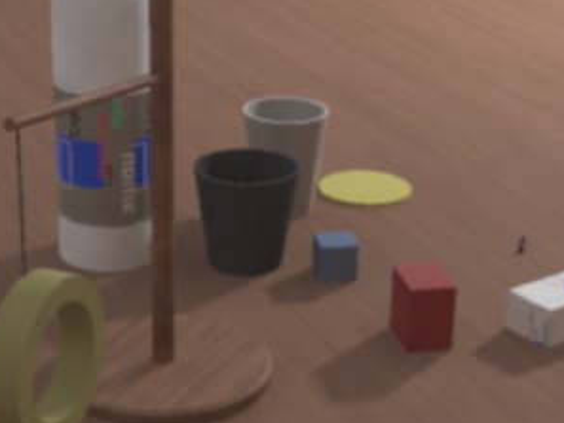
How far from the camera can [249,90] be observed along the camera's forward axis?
5.793ft

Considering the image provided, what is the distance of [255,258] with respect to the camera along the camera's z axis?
1.25 metres

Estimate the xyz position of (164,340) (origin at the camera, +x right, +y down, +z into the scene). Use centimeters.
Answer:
(-8.5, 9.3, 107.3)

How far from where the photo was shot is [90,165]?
1232 millimetres

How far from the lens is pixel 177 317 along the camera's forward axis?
3.781 feet

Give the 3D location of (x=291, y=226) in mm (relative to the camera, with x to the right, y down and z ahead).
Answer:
(9, 14, 1370)

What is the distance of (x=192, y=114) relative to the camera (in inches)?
65.84

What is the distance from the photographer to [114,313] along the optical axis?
118.8 cm

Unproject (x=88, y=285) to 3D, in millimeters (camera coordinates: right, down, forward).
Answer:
(-119, 45, 909)

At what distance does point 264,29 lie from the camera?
2.03 meters

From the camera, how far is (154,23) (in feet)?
3.24

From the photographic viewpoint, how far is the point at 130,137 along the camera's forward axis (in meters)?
1.23

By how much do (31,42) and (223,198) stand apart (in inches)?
30.93
